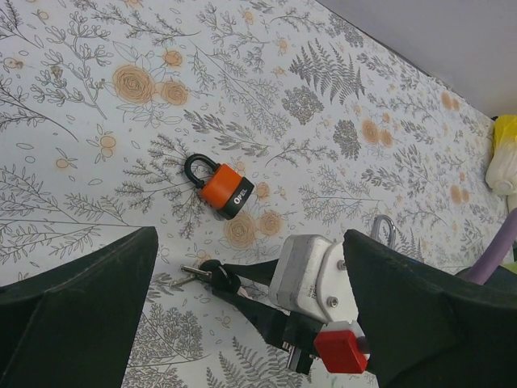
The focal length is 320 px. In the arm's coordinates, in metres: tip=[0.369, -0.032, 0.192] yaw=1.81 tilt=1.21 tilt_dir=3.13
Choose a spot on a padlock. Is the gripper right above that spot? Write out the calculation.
Padlock: at (227, 191)
Spot straight below the gripper: (146, 255)
Error right in the picture ≈ 0.066 m
Error up in the picture ≈ 0.064 m
Picture right, in the arm's axes = (cos(yaw), sin(yaw)) = (cos(1.81), sin(1.81)) = (-0.237, 0.972)
Picture up, in the arm's axes = (-sin(yaw), cos(yaw)) = (-0.972, -0.237)
Move = error right · picture right + error up · picture up = 0.066 · (-0.237, 0.972) + 0.064 · (-0.972, -0.237) = (-0.078, 0.049) m
New position = tip + move = (0.369, -0.032) + (-0.078, 0.049) = (0.291, 0.017) m
Distance to move = √((-0.078)² + 0.049²) = 0.092 m
Lined up (within 0.02 m)? 0.092 ≥ 0.02, so no
